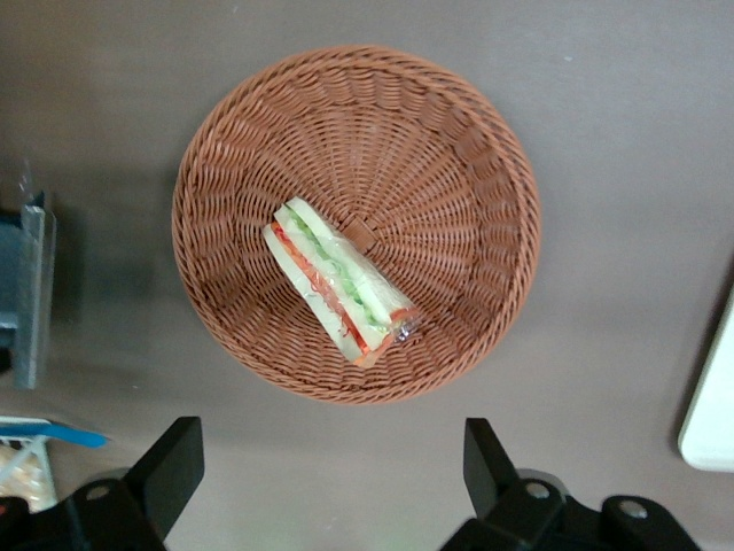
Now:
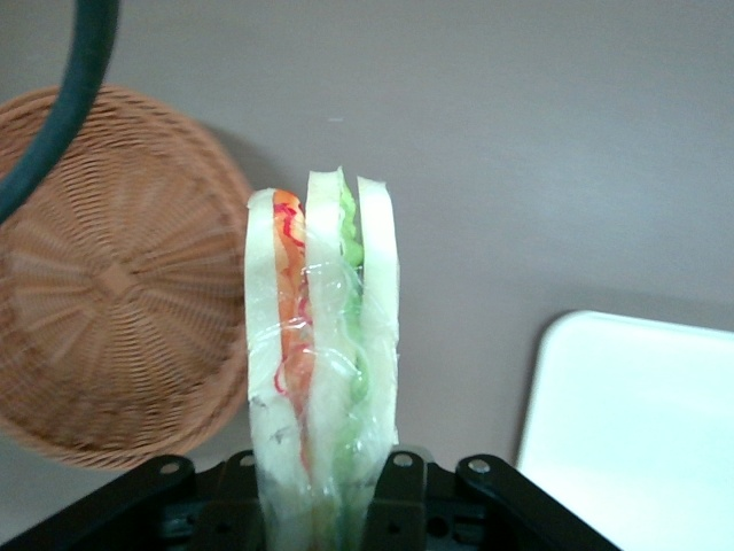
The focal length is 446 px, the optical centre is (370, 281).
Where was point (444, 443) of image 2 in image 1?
[644, 346]
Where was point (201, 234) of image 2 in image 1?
[440, 187]
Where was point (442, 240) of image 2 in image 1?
[662, 171]
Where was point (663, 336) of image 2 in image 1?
out of view
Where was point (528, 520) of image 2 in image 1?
on the gripper
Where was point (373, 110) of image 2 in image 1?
[607, 46]
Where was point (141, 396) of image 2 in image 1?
hidden
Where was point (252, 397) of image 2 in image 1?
moved
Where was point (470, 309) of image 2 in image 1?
[681, 232]
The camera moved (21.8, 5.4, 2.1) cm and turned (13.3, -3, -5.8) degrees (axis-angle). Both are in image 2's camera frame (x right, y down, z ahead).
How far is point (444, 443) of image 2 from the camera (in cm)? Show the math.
Same point in image 1: (644, 346)
Lens distortion: small
With the camera's turn undone = (644, 346) rotated by (-13.3, 3, 5.8) degrees = (685, 495)
Disparity in x = 685 - 444 = 241 px
Pixels from centre = 685 - 370 = 315 px
Depth = (focal length * move right - pixels from centre * move ahead) / disparity = (446 * 21.8 - 315 * 2.1) / 241 = (9722.8 - 661.5) / 241 = 9061.3 / 241 = 37.6 cm
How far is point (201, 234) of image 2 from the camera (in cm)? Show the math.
Same point in image 1: (440, 187)
Lens distortion: small
With the camera's turn undone = (440, 187) rotated by (-13.3, 3, 5.8) degrees = (466, 300)
Disparity in x = 466 - 201 = 265 px
Pixels from centre = 466 - 370 = 96 px
Depth = (focal length * move right - pixels from centre * move ahead) / disparity = (446 * 21.8 - 96 * 2.1) / 265 = (9722.8 - 201.6) / 265 = 9521.2 / 265 = 35.9 cm
